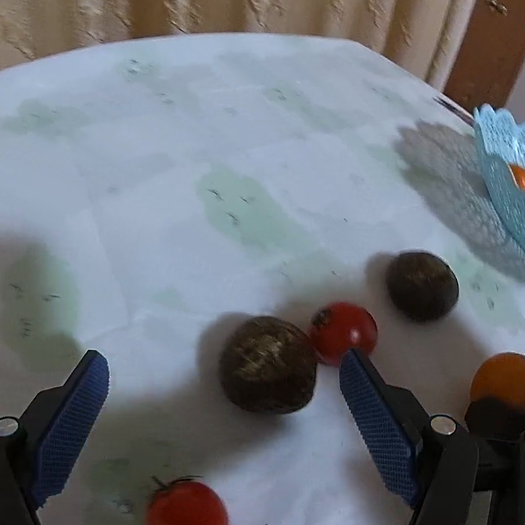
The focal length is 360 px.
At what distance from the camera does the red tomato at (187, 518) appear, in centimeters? approximately 8.9 cm
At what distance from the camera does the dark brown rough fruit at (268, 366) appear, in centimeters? approximately 12.5 cm
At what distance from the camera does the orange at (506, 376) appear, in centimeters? approximately 10.7 cm
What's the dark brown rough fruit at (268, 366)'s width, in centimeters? approximately 3.7 cm
